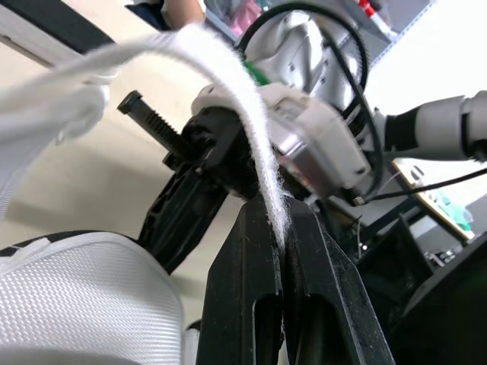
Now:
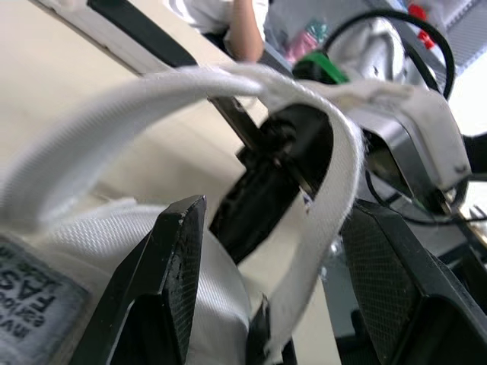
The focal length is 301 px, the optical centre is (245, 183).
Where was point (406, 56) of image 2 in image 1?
[326, 46]
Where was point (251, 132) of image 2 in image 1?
[172, 140]
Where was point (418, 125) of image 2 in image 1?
[313, 136]
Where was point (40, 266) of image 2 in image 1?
out of view
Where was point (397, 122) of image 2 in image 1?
[295, 134]
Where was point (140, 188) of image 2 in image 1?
[63, 200]
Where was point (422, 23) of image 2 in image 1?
[334, 16]
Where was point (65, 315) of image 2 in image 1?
out of view
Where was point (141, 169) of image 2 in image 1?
[62, 179]
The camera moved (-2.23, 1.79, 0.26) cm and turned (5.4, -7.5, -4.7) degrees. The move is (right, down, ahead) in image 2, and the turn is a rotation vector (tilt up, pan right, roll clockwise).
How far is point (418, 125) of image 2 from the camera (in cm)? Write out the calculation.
In image 1: (313, 136)
Lens distortion: small
With the camera's turn undone = (313, 136) rotated by (-5.4, 7.5, 4.7) degrees = (358, 171)
Disparity in x = 358 - 418 = -60 px
Pixels from centre = 358 - 245 = 113 px
Depth = (focal length × move right - pixels from centre × move ahead) / disparity = (301 × (-2.23) - 113 × 0.26) / (-60) = (-671.23 - 29.38) / (-60) = -700.61 / (-60) = 11.7 cm
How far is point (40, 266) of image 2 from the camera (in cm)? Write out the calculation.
In image 1: out of view, so can't triangulate
Depth ≈ 7.3 cm
